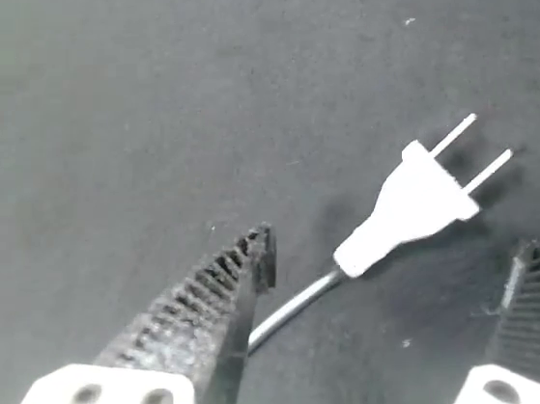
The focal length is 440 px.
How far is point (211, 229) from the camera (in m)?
0.151
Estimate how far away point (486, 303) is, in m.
0.118
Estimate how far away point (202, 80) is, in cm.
15.6
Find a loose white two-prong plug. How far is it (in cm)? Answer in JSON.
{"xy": [411, 208], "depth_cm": 12.1}
